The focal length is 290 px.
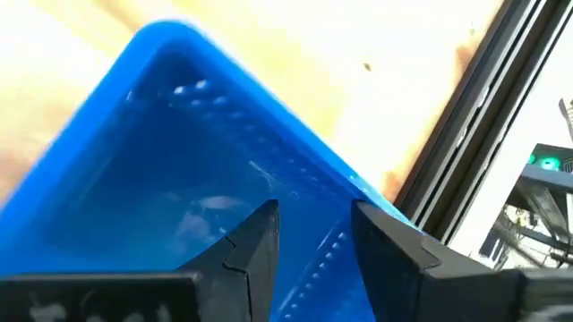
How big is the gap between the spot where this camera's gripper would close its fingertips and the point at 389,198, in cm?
13.2

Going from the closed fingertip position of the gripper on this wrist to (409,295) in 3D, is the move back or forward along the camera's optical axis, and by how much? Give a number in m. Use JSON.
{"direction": "back", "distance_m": 0.043}

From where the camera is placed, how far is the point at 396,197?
0.748 feet

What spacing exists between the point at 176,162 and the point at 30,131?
0.173ft

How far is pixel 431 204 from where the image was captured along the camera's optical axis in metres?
0.222

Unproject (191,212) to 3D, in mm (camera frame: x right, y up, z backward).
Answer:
(-49, -24, -142)

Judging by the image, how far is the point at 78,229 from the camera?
0.120 m

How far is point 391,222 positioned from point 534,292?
48 mm

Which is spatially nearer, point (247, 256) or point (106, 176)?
point (247, 256)

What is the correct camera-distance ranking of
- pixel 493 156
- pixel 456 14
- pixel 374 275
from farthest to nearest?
pixel 493 156, pixel 456 14, pixel 374 275

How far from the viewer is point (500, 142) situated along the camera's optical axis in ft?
0.840

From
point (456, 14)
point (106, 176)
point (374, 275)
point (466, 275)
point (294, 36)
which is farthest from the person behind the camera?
point (456, 14)

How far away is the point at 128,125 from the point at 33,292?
9.5cm

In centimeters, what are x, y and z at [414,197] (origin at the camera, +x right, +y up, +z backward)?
(9.2, -2.6, -21.8)

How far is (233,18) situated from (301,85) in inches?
1.91

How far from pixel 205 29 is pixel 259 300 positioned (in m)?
0.115

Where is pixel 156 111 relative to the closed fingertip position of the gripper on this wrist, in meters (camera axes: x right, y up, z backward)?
(-0.067, 0.040, -0.012)

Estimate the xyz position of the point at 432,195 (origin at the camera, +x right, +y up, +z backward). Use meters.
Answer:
(0.109, -0.025, -0.223)

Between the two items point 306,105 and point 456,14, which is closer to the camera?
point 306,105

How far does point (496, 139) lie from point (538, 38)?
0.105 m

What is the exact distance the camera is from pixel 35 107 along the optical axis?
10.6 centimetres

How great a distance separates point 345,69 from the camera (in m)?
0.173

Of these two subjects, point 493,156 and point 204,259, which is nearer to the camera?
point 204,259

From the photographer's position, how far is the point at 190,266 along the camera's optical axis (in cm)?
6.1

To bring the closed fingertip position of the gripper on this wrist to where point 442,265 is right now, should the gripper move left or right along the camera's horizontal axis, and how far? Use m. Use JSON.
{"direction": "right", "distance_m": 0.021}

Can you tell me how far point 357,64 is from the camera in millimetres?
177

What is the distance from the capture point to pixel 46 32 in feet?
0.337
